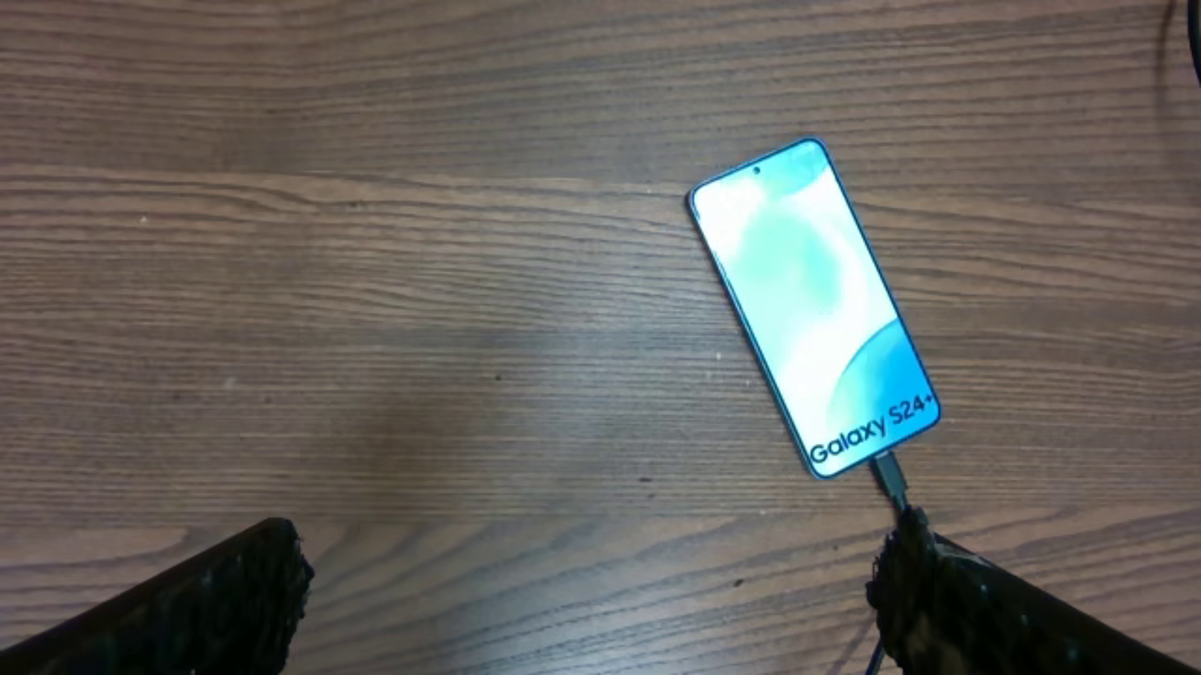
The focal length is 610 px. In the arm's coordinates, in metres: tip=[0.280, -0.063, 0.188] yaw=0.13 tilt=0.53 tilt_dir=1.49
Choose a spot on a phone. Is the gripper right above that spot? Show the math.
Phone: pixel (815, 310)
Where the gripper would land: (549, 433)
Gap right in the image ≈ 0.128 m
Gap up in the image ≈ 0.061 m
Image right, in the arm's axes = (cos(yaw), sin(yaw)) = (cos(0.13), sin(0.13)) = (0.992, 0.130)
Image up, in the arm's axes = (-sin(yaw), cos(yaw)) = (-0.130, 0.992)
Move = gap right × image right + gap up × image up = 0.128 × (0.992, 0.130) + 0.061 × (-0.130, 0.992) = (0.119, 0.077) m
Goal = tip + move = (0.280, -0.063) + (0.119, 0.077) = (0.399, 0.014) m
Distance to move = √(0.119² + 0.077²) = 0.142 m
Lined up (within 0.02 m)? 0.142 ≥ 0.02, so no
